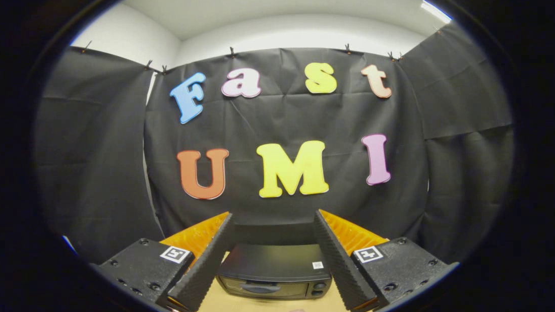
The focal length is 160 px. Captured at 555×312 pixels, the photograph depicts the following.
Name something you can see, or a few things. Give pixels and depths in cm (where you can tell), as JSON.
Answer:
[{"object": "small white sticker", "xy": [318, 264], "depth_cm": 37.9}, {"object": "white wall", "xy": [301, 32], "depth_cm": 101.2}, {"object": "light wooden table", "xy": [231, 311]}, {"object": "black cloth wall", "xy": [100, 168]}, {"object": "toaster oven", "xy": [273, 271]}]

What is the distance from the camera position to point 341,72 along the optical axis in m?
0.848

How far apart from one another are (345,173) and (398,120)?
53.4cm

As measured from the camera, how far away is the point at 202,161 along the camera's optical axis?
808 millimetres

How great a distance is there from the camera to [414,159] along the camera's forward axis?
749mm

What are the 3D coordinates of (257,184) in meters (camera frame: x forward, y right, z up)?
(0.797, -0.100, -0.162)

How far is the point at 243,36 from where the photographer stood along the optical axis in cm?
108.7

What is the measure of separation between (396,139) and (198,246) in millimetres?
1059

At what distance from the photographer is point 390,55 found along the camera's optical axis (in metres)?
0.791

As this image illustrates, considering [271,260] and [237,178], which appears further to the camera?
[237,178]

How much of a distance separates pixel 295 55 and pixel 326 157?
761mm

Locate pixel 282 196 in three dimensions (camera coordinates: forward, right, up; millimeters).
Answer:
(789, 25, -231)

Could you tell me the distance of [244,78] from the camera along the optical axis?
0.854 meters

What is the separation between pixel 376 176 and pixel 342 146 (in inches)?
11.02

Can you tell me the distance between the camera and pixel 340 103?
83.1 centimetres

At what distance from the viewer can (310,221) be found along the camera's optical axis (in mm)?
761
